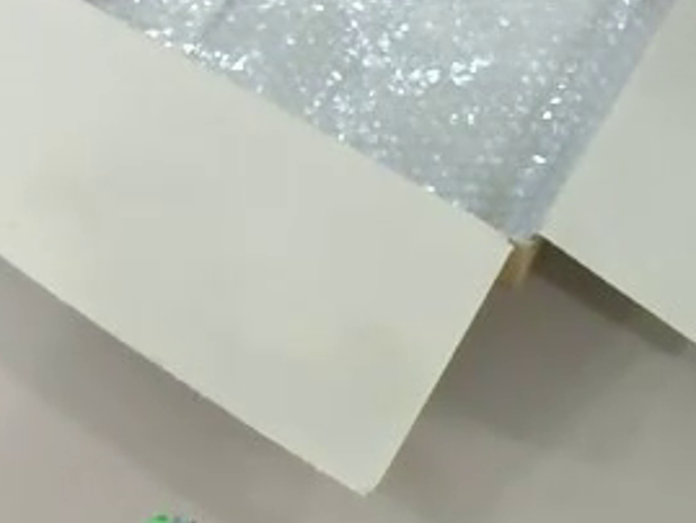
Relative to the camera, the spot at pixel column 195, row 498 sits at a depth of 470 millimetres.
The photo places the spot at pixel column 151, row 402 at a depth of 485 millimetres.
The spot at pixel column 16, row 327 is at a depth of 505 millimetres.
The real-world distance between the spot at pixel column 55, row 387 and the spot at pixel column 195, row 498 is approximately 99 millimetres.
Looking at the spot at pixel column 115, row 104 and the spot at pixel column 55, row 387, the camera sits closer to the spot at pixel column 115, row 104.
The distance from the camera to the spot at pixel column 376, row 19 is 514 millimetres.
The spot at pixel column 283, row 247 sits 403 millimetres from the camera.
